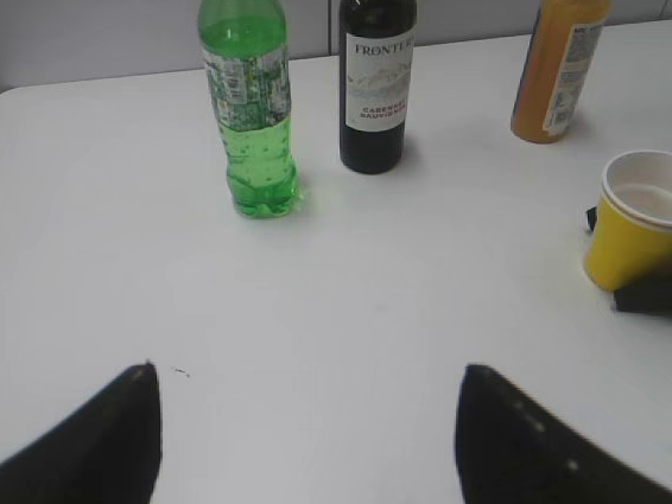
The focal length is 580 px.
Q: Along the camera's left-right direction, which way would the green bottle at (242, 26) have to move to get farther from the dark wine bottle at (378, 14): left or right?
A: left
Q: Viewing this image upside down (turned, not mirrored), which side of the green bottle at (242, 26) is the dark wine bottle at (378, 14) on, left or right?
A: left
